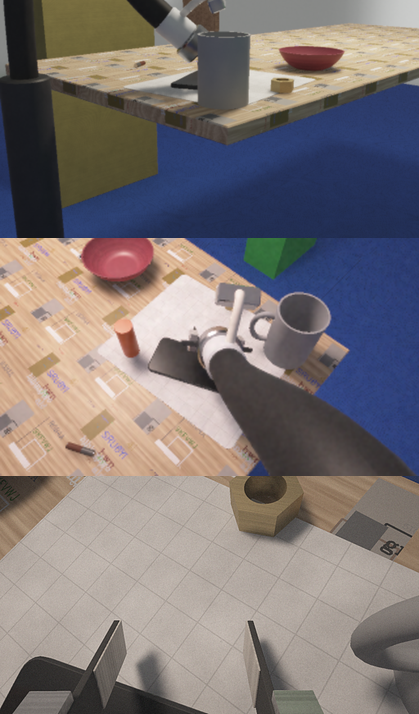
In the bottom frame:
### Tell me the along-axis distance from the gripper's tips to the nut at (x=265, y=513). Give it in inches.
1.6in

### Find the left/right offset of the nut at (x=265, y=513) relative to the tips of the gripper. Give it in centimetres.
right by 4.5cm

